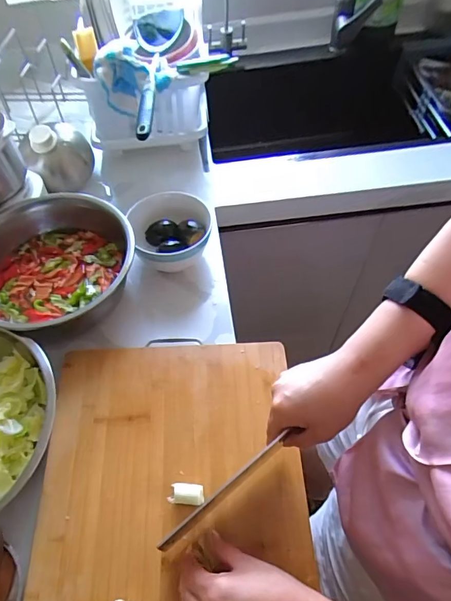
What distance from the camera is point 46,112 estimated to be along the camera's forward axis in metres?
0.989

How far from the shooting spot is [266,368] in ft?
1.841

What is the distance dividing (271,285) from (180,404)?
2.716 ft

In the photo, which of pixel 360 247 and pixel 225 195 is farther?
pixel 360 247

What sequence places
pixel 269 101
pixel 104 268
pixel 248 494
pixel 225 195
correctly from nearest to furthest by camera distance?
pixel 248 494 < pixel 104 268 < pixel 225 195 < pixel 269 101

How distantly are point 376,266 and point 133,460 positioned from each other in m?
0.816

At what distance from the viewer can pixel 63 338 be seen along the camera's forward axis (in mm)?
600

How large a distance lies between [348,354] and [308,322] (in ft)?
3.538

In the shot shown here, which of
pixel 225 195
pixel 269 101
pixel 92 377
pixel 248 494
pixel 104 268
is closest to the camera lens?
pixel 248 494

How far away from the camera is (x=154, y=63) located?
0.797m

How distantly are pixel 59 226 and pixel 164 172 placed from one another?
24.2 centimetres

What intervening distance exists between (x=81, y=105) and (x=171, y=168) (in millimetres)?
319

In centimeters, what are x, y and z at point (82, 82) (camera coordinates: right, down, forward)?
(-25.4, -36.8, 75.1)

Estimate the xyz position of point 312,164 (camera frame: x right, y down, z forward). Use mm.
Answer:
(169, -265, 897)

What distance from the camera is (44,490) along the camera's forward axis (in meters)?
0.449

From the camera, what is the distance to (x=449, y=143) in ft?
3.019

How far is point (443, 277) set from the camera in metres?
0.378

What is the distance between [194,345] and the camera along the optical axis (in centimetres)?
58.9

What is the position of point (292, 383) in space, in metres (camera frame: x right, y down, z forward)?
(0.067, 0.088, 0.412)

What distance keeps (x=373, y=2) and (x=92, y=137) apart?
0.755 meters

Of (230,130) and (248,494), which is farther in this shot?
(230,130)

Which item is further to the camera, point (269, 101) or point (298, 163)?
point (269, 101)

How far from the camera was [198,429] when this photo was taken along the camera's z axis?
19.79 inches
